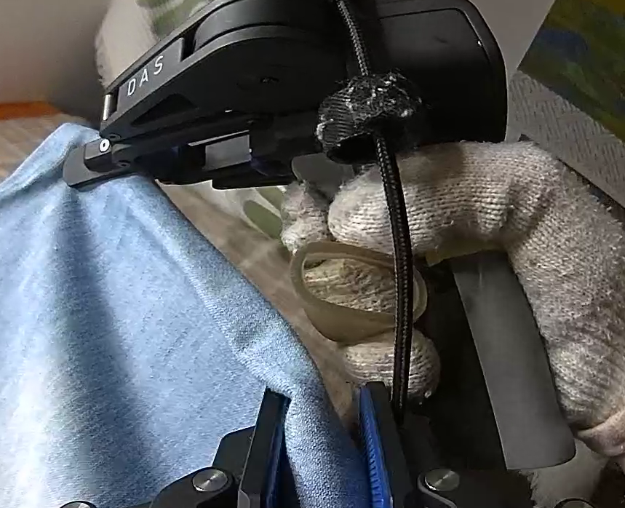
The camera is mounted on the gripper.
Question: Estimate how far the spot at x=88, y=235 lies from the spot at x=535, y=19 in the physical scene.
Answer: 1362 millimetres

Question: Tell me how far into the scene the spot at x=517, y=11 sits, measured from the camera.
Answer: 1087 millimetres

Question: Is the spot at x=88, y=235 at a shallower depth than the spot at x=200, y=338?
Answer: no

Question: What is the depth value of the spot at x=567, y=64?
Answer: 1043 millimetres

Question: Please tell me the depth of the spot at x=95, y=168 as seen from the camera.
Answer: 171 millimetres

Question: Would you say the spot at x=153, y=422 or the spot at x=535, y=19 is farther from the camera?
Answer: the spot at x=535, y=19

